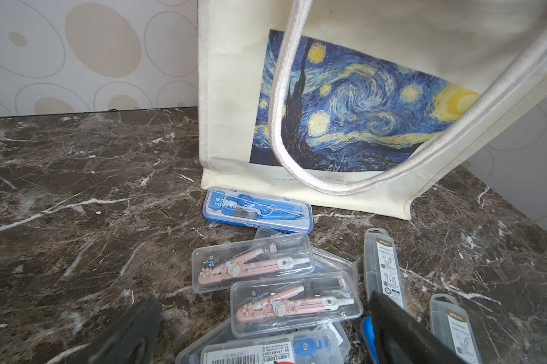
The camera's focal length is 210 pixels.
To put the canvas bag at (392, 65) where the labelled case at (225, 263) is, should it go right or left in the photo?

Left

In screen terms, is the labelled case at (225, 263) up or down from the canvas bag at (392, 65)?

Down

